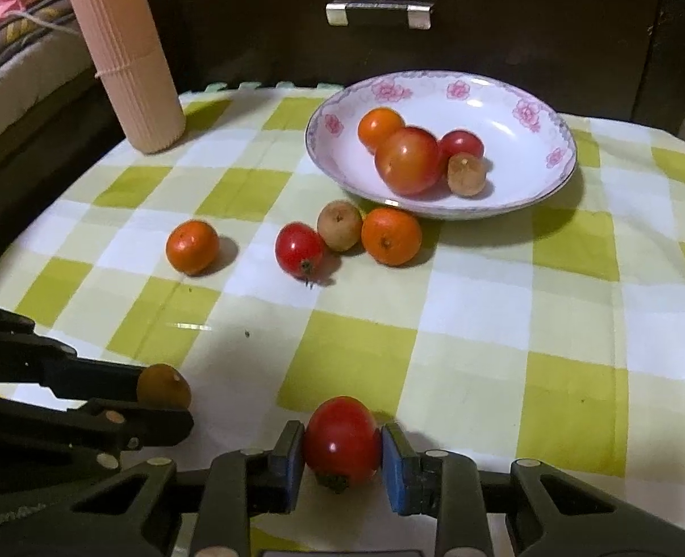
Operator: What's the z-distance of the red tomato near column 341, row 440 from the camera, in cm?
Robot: 13.0 centimetres from the camera.
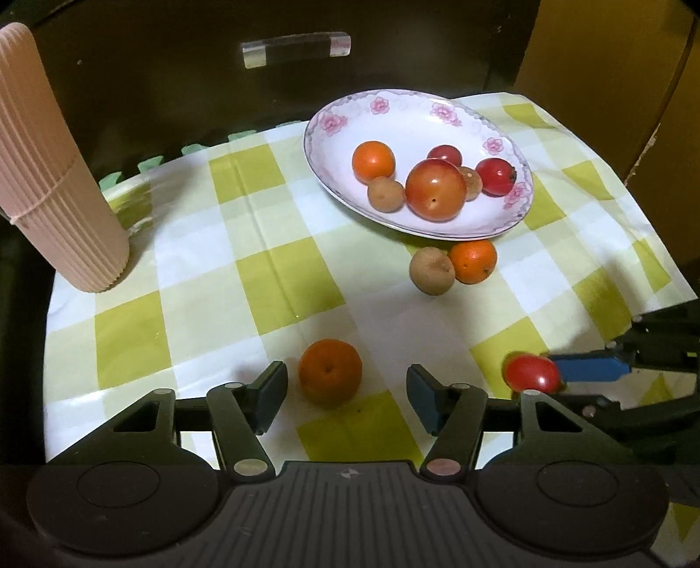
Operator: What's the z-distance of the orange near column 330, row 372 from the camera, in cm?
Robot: 15.7 centimetres from the camera.
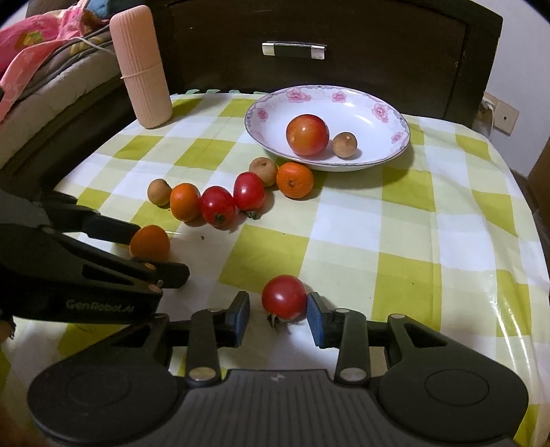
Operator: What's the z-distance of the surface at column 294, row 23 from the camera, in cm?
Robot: 26.4 centimetres from the camera.
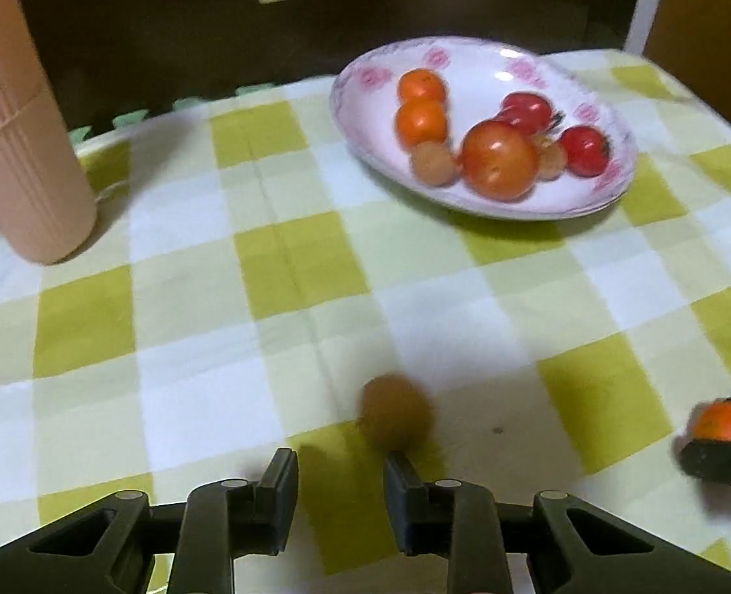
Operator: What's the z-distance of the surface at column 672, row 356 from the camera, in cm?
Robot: 21.5 centimetres from the camera.
